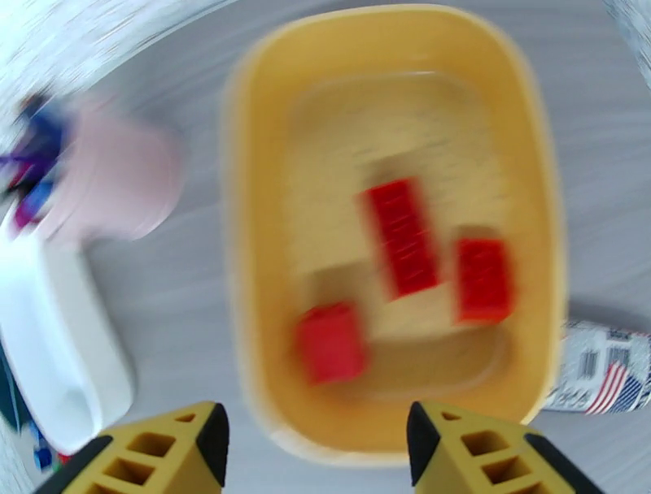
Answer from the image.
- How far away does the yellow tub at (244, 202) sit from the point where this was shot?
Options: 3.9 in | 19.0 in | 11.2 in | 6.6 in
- 6.6 in
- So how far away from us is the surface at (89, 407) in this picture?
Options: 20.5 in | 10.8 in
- 10.8 in
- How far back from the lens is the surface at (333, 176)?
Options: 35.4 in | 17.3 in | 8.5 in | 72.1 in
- 8.5 in
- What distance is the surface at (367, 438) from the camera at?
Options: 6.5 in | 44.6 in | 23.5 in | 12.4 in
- 6.5 in
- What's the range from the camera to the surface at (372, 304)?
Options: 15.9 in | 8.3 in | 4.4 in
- 8.3 in
